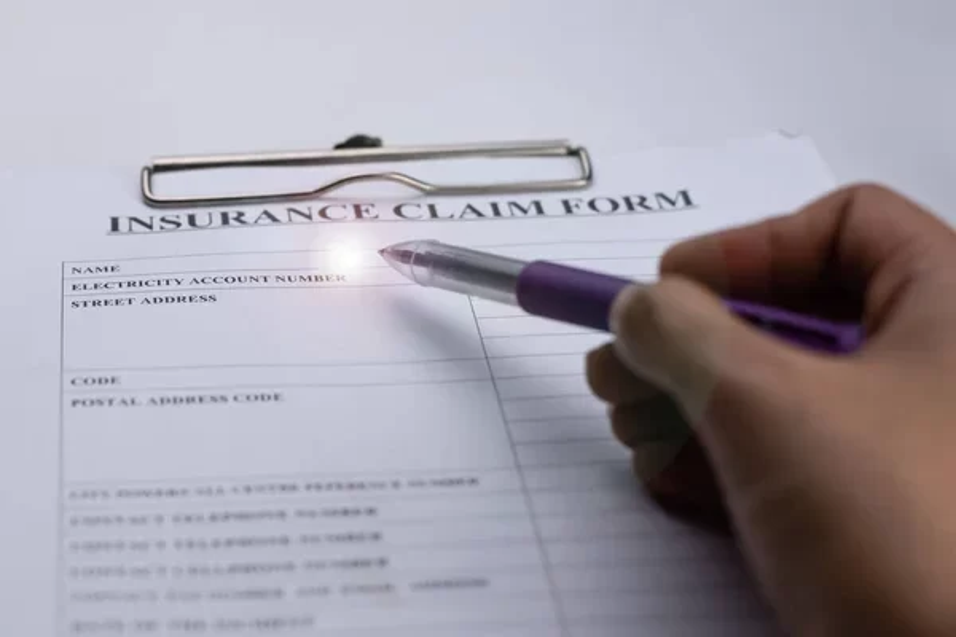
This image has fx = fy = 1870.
[request] Which is farther away in this picture, the pen or the spot at pixel (373, 187)? Format: JSON
[reply] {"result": "spot at pixel (373, 187)"}
[request] Under 32 inches from the camera, the spot at pixel (91, 113)? Format: JSON
[reply] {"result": true}
[request] Estimate the distance between the camera and the spot at pixel (180, 464). Give it in inches. A rough figure will do. Format: JSON
[reply] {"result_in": 19}
[request] I need to know: is the spot at pixel (201, 67) over 15 inches from the camera? Format: JSON
[reply] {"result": true}
[request] Checking: how far is the pen at (580, 293) from the spot at pixel (91, 113) in inches? A rough figure will do. Format: JSON
[reply] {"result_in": 9}
[request] Checking: how far is the spot at pixel (180, 464) from the spot at pixel (201, 67) in inches? A rough figure will do. Format: JSON
[reply] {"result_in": 8}
